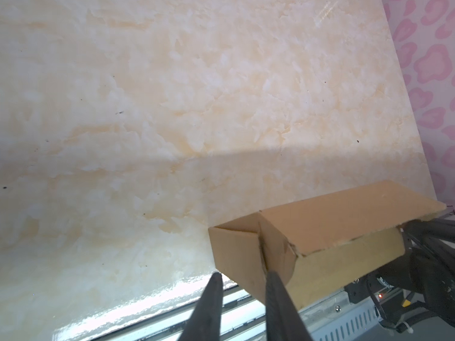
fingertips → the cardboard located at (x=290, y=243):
0.04 m
